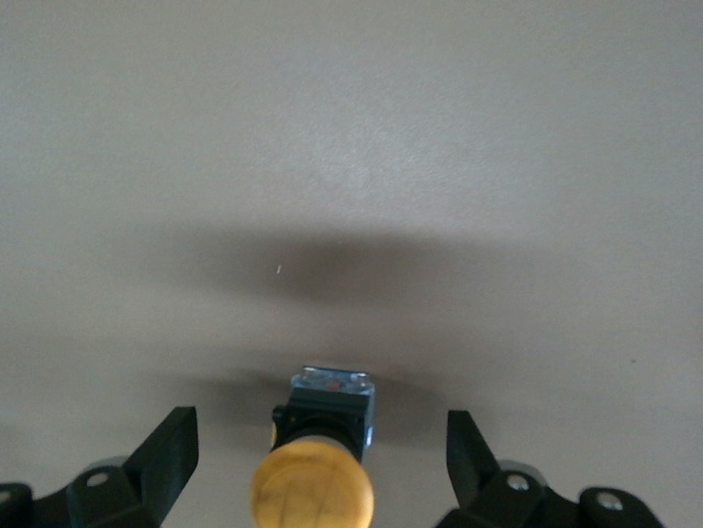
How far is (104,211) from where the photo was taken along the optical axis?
0.198m

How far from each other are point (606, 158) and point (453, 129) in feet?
0.231

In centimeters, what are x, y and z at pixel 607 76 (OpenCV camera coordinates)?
(11.1, -8.3, 18.4)

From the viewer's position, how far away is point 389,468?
210 millimetres

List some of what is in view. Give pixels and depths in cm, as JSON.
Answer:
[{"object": "yellow button", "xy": [315, 473], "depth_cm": 12.7}]

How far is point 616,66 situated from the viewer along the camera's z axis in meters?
0.184

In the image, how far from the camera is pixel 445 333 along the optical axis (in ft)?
0.659

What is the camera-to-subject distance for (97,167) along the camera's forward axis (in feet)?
0.640

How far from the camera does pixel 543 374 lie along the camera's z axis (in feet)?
0.663

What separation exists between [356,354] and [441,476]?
0.076 metres

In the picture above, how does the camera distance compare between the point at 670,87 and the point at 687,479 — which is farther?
the point at 687,479

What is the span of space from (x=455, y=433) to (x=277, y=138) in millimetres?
141

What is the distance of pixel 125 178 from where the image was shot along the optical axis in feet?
0.641

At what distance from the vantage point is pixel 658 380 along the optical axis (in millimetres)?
201

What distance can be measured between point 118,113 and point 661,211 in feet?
0.824

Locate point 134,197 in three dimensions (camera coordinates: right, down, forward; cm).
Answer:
(-10.2, -3.2, 19.7)

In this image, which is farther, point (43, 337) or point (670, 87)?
point (43, 337)
